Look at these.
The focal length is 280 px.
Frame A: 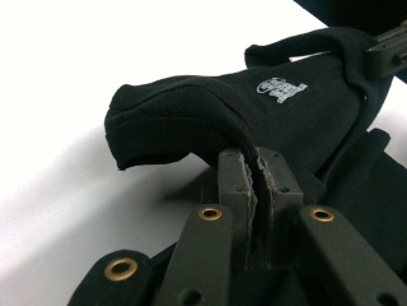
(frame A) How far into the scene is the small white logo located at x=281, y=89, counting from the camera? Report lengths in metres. 0.174 m
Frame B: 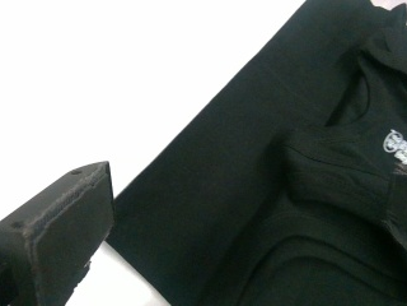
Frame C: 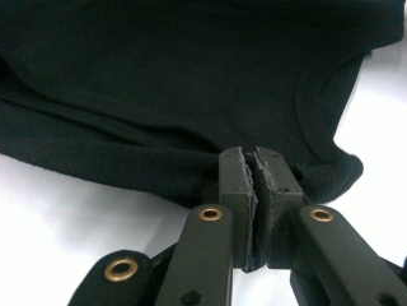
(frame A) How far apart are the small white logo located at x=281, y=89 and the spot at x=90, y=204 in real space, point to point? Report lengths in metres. 0.143 m
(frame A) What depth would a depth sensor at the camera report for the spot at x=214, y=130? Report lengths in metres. 0.119 m
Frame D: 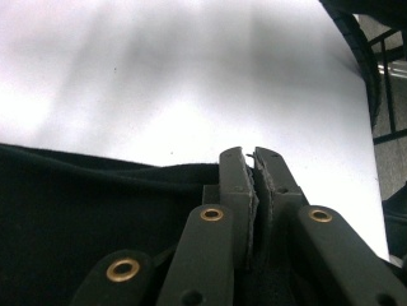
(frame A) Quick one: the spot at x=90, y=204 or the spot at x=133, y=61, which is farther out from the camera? The spot at x=133, y=61
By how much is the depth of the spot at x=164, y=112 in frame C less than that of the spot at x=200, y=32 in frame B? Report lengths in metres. 0.090 m
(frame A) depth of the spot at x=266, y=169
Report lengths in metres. 0.094 m
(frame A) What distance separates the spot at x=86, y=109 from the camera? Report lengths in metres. 0.225 m
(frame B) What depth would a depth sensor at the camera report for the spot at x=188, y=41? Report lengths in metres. 0.260 m
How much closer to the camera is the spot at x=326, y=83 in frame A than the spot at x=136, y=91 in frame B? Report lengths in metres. 0.047 m
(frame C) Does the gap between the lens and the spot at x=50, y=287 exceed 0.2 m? No
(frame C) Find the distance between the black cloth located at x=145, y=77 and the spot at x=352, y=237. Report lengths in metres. 0.172 m
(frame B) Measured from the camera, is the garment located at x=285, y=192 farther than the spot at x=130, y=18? No
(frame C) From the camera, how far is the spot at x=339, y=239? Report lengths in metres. 0.061 m
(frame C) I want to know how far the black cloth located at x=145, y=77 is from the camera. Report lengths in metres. 0.197 m
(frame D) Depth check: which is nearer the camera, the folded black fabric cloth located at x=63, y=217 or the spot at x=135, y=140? The folded black fabric cloth located at x=63, y=217
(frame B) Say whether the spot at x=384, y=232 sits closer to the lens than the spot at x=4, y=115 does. Yes
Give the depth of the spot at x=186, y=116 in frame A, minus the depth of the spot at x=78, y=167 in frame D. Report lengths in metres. -0.025 m
